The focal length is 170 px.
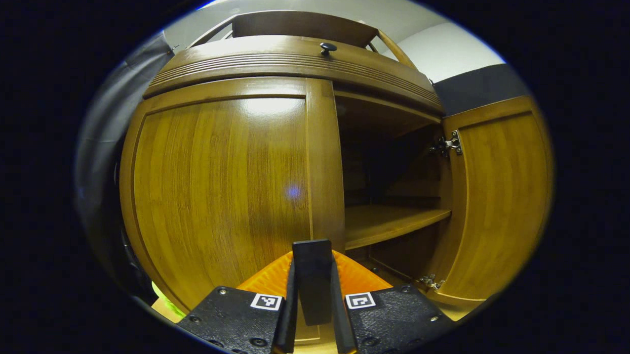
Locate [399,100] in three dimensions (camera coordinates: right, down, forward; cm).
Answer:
(13.8, -14.1, 20.9)

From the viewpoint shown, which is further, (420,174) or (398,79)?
(420,174)

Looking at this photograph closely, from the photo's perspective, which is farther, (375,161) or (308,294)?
(375,161)

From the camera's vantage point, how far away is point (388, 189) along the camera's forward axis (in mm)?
459

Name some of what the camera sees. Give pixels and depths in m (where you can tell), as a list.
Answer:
- inner shelf (389,222): 0.249 m
- dark upright handle (311,293): 0.096 m
- wooden shoe cabinet (292,60): 0.156 m
- small dark knob (327,47)

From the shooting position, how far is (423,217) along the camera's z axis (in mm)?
244

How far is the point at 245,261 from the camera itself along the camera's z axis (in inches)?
4.80

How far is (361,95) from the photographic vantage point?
0.627 feet

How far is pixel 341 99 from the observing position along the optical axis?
19.2cm

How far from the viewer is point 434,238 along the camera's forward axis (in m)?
0.277

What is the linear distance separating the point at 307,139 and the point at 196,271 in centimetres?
19.4

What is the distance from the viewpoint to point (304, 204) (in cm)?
14.3

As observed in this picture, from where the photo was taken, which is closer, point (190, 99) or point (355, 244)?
point (190, 99)

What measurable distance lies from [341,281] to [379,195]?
0.464 m

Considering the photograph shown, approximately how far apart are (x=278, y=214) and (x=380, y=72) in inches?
10.94

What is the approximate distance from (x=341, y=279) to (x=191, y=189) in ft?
0.485

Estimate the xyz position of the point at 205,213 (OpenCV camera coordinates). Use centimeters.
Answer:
(-9.8, 3.7, 11.8)

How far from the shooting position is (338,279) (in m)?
0.085
